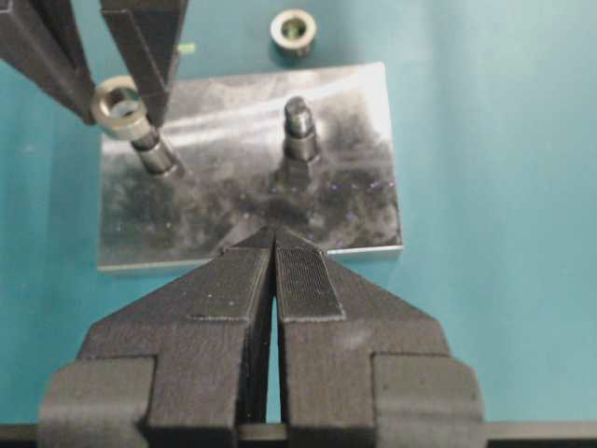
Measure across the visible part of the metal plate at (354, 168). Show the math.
True size ~ 14.8 cm
Opposite edges: (100, 177), (392, 156)
Size in pixels = sqrt((392 - 100)**2 + (177 - 156)**2) = 293 px
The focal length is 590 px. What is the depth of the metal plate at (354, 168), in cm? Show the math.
Depth = focal length * true size / size in pixels = 590 * 14.8 / 293 = 29.8 cm
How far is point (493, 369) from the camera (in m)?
0.284
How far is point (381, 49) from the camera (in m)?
0.335
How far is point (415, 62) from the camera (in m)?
0.331
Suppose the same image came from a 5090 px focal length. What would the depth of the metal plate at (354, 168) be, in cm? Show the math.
Depth = focal length * true size / size in pixels = 5090 * 14.8 / 293 = 257.1 cm
